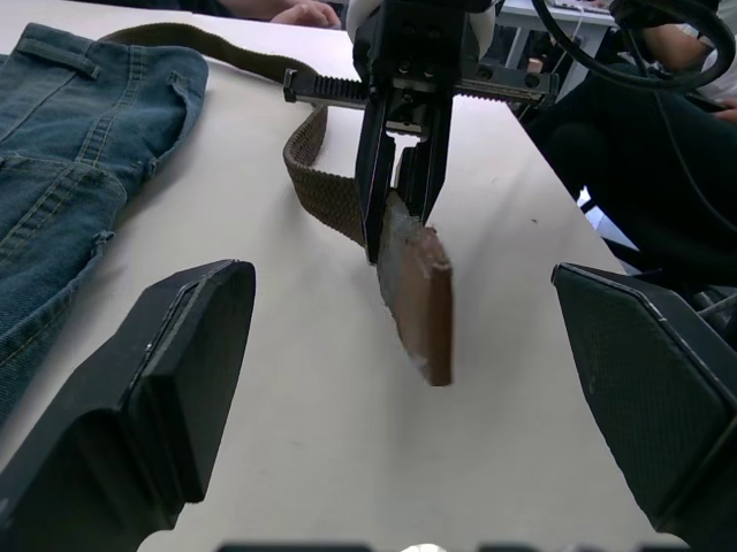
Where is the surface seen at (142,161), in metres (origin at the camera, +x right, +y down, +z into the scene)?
(-0.152, -0.075, 0.302)

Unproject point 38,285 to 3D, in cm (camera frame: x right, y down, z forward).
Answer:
(-15.3, 0.6, 20.8)

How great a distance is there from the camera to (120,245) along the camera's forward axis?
0.850ft

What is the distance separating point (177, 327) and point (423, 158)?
0.531 ft

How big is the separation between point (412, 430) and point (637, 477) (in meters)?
0.128

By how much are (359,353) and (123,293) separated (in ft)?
0.418

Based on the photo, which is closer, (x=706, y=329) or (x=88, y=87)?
(x=706, y=329)

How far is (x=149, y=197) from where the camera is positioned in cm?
29.8

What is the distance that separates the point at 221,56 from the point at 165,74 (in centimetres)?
10.4

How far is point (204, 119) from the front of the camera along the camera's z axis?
1.294 feet

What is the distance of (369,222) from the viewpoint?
0.193 metres

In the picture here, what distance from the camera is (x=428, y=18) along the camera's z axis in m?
0.179

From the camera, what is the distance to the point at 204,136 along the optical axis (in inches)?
14.63

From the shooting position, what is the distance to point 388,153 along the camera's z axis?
197 mm

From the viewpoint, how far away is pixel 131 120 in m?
0.324

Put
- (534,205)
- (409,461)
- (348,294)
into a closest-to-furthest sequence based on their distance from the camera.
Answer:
(409,461)
(348,294)
(534,205)

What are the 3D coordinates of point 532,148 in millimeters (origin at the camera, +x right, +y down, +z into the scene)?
(158, -119, 428)

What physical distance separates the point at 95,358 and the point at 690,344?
83mm

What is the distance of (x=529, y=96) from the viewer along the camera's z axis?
0.671 ft

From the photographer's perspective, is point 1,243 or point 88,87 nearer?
point 1,243

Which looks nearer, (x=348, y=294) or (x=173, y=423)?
(x=173, y=423)

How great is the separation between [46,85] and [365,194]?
1.142 feet

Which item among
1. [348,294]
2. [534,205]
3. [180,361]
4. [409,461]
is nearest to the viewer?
[180,361]
